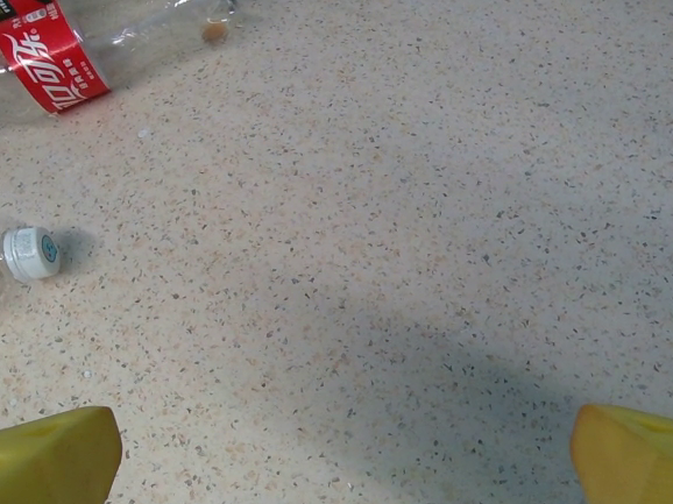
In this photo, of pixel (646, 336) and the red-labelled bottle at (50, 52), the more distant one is the red-labelled bottle at (50, 52).
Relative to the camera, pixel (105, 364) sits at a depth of 25.0 centimeters.
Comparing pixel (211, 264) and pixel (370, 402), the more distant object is pixel (211, 264).
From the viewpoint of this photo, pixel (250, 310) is 25.9 centimeters away.
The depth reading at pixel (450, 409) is 22.4 centimeters.
